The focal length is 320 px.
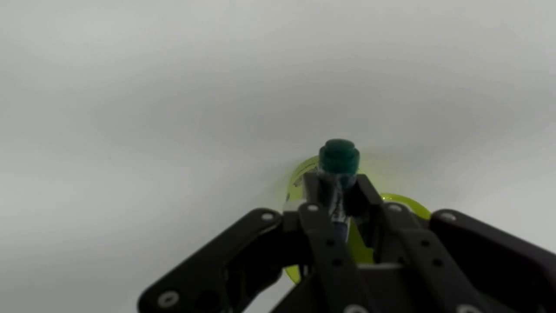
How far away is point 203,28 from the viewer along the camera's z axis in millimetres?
266

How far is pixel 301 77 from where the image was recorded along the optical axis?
27.7cm

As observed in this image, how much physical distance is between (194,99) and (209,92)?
0.050 ft

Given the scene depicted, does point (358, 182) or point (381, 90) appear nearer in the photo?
point (358, 182)

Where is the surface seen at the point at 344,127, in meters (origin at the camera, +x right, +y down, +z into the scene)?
(0.059, -0.028, 0.291)

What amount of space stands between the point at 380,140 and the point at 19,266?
41.6 centimetres

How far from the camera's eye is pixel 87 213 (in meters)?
0.333

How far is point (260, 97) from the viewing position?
285mm

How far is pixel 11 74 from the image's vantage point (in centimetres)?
28.6

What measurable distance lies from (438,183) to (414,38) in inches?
5.38

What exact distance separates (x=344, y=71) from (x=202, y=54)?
0.402 feet

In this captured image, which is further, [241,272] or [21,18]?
[21,18]

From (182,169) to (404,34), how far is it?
0.764 ft

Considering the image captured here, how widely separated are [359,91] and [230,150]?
130mm

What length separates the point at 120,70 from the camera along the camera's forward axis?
11.06 inches

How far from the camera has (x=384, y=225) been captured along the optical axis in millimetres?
119

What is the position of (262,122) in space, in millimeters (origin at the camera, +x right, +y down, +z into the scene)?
(-16, -32, 293)

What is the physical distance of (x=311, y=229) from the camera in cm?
10.8

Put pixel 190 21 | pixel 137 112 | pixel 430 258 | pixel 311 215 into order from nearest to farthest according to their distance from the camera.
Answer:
1. pixel 430 258
2. pixel 311 215
3. pixel 190 21
4. pixel 137 112

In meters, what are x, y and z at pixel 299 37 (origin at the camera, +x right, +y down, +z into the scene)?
(0.017, -0.101, 0.266)

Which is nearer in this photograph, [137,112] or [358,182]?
[358,182]

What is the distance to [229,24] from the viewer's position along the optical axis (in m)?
0.265

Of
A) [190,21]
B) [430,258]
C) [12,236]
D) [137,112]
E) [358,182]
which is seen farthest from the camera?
[12,236]
